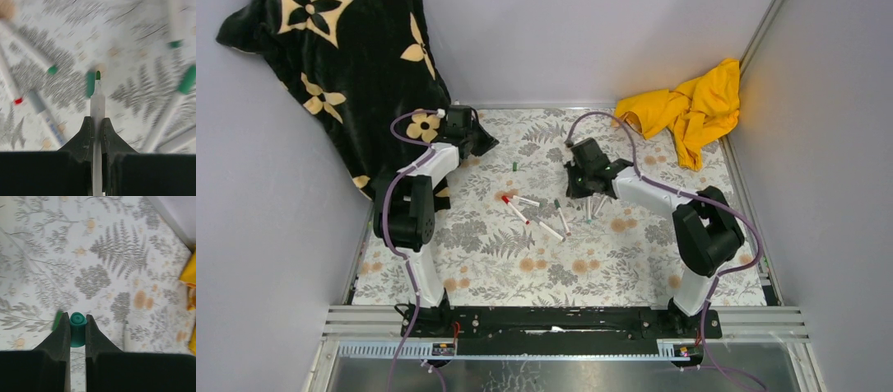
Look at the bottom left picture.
Q1. State the distance between the gripper fingertips and the teal pen cap at (77, 330). [inches]
A1. 1.2

